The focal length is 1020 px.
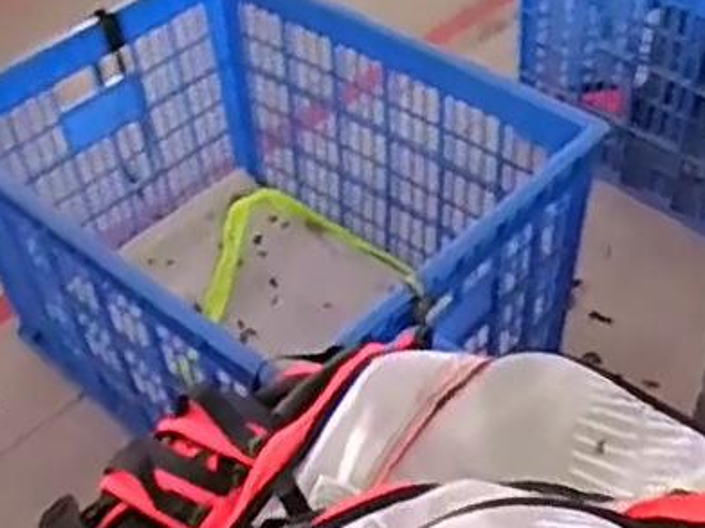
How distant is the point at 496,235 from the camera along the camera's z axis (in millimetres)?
1288

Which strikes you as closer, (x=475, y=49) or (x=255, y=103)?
(x=255, y=103)

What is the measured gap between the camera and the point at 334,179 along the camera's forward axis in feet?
6.153

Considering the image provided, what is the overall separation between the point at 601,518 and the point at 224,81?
139.1 centimetres

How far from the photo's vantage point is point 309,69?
5.761 ft

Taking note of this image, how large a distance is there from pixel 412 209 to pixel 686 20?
0.537 meters

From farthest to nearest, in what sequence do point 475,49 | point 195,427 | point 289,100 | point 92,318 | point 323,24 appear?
point 475,49 > point 289,100 > point 323,24 > point 92,318 > point 195,427

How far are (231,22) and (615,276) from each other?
0.796 m

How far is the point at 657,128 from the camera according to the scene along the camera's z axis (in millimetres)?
1834

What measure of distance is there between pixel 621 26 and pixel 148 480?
1.312 metres

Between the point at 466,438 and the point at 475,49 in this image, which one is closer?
the point at 466,438

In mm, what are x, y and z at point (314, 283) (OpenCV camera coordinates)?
(-68, 36, 1828)

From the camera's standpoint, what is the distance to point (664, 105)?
5.930 ft

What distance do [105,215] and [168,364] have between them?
0.525 metres

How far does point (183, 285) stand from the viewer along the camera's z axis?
1841 millimetres

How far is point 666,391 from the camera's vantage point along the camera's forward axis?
1665mm

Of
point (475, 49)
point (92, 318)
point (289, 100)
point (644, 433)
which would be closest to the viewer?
point (644, 433)

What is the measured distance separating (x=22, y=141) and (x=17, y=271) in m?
0.207

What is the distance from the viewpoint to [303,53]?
5.697 ft

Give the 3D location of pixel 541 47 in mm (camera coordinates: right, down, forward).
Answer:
(351, -401, 1920)

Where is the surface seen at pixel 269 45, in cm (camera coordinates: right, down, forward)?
(-14.4, -37.8, 178.9)

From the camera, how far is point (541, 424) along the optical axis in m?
0.882
